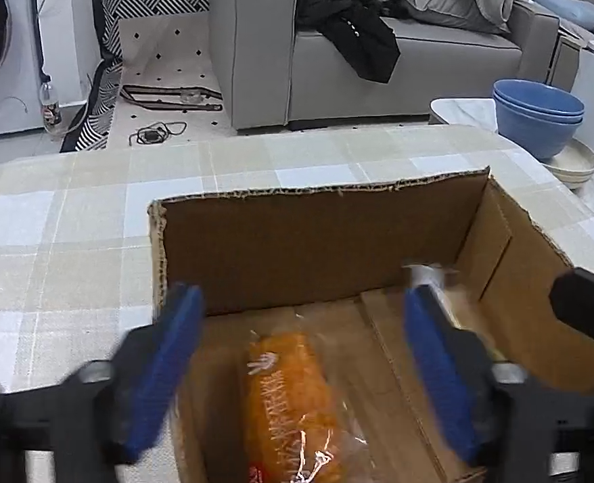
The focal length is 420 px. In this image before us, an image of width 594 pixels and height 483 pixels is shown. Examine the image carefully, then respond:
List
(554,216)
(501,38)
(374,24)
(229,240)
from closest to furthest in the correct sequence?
(229,240) < (554,216) < (374,24) < (501,38)

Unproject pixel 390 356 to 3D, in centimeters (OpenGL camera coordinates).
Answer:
(6.2, -7.8, -27.1)

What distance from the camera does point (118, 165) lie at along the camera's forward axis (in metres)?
0.428

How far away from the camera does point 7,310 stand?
267mm

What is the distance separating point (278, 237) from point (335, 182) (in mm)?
182

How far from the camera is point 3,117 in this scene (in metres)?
1.197

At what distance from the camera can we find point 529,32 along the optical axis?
5.340 feet

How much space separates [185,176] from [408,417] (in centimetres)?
31.2

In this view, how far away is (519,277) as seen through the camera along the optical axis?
0.250 m

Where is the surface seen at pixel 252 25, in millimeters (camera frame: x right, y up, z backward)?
(-133, 626, -1107)

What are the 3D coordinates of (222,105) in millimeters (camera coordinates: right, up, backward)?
(-291, 523, -1558)

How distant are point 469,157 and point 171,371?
48.3cm

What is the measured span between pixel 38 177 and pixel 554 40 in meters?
2.267

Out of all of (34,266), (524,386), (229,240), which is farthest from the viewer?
(34,266)

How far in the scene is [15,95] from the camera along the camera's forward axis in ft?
3.820

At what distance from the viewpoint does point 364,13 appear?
1164mm

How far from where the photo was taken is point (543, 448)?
0.184 ft

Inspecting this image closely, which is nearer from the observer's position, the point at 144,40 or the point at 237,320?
the point at 237,320

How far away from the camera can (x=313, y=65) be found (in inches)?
48.74

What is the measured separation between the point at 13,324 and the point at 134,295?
3.98 inches

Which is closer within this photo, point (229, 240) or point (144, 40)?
point (229, 240)

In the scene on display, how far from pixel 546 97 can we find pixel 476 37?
112.0cm
